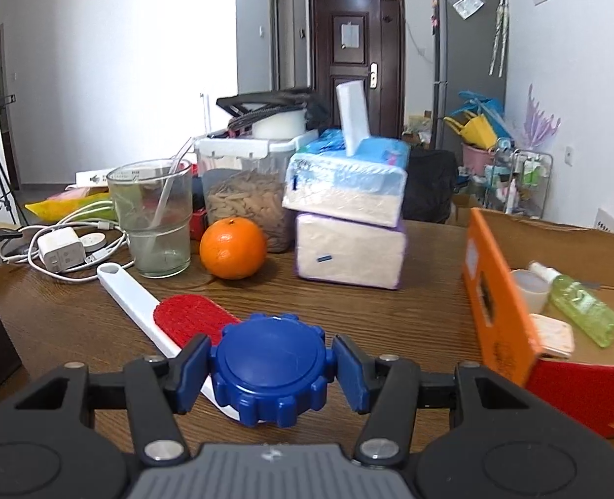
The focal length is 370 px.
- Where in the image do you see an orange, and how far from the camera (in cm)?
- (232,247), 33.2 centimeters
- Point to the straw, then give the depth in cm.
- (166,190), 32.3 centimeters
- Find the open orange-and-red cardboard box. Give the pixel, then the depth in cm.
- (497,318), 23.0 centimeters
